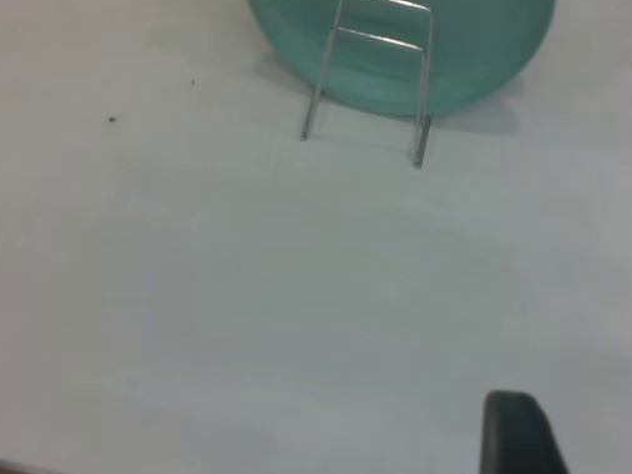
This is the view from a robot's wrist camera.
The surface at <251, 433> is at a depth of 42.9 cm.
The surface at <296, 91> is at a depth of 57.1 cm.
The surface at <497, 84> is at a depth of 51.9 cm.
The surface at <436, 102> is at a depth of 54.4 cm.
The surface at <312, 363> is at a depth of 45.4 cm.
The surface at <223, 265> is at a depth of 48.8 cm.
